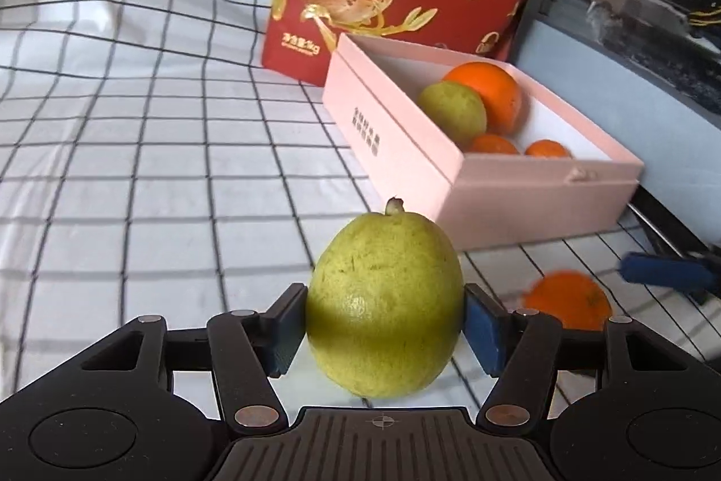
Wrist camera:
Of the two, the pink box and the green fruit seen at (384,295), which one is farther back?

The pink box.

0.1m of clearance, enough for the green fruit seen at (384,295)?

Yep.

